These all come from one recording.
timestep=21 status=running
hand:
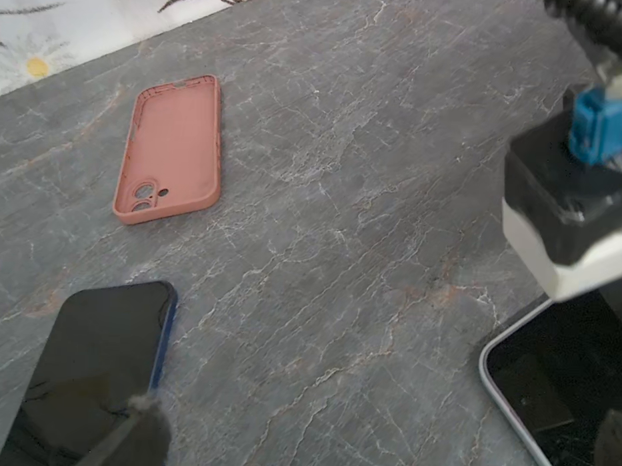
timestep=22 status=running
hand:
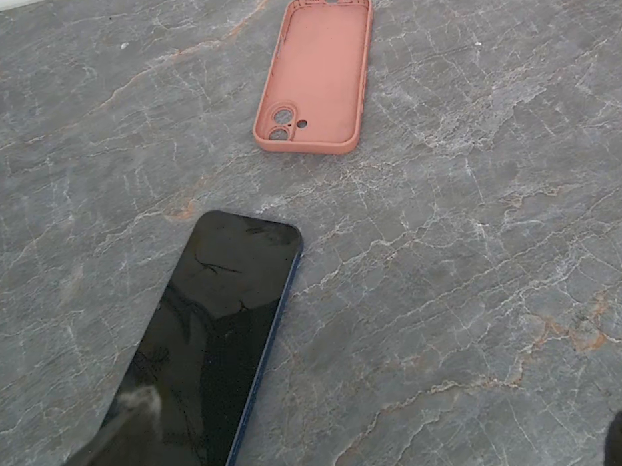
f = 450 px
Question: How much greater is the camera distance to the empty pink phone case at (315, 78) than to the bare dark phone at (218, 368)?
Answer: Roughly 3.0 in.

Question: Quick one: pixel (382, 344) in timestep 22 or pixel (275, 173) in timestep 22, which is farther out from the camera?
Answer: Probably pixel (275, 173) in timestep 22.

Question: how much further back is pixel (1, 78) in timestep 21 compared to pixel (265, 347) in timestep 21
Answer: Roughly 9.5 in farther from the camera.

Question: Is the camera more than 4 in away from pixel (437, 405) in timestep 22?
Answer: Yes.

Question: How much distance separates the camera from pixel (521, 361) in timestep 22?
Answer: Close to 9.0 in.

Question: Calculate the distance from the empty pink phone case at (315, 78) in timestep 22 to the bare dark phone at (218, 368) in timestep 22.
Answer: roughly 7.9 in

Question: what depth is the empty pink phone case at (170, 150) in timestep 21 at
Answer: Estimated at 15.2 in.

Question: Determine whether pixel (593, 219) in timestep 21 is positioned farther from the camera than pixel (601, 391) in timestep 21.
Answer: No.

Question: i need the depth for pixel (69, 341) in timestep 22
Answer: Pixel (69, 341) in timestep 22 sits about 11.7 in away.

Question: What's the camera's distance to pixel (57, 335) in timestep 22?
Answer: Estimated at 11.8 in.

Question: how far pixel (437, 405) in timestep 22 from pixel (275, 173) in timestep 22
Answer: Straight line: 6.7 in.

